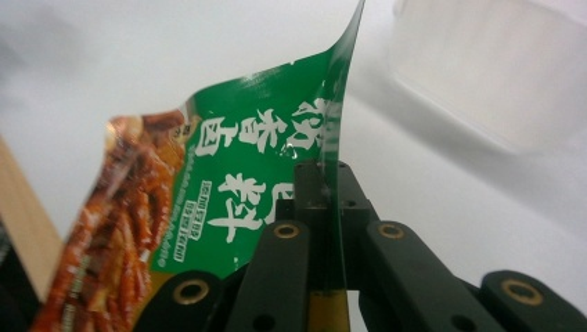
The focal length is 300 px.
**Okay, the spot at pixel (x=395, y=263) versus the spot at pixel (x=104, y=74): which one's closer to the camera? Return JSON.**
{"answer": "spot at pixel (x=395, y=263)"}

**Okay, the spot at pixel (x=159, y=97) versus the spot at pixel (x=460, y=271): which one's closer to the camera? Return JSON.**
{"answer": "spot at pixel (x=460, y=271)"}

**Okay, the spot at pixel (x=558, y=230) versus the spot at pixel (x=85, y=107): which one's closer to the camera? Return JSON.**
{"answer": "spot at pixel (x=558, y=230)"}

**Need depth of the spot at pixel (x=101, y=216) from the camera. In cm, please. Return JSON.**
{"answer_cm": 20.1}

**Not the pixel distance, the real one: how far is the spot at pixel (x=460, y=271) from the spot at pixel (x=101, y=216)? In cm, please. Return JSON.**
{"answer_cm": 22.7}

